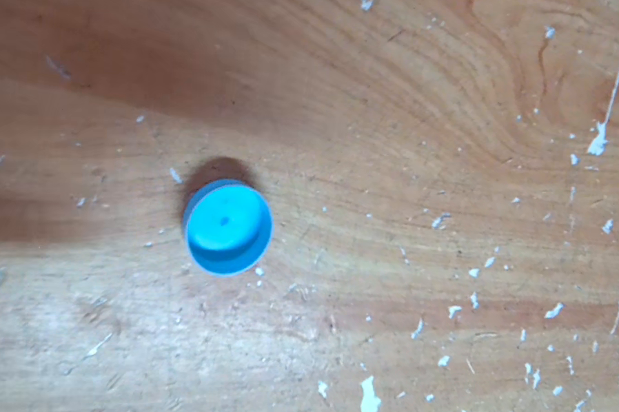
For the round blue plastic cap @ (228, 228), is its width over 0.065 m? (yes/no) no
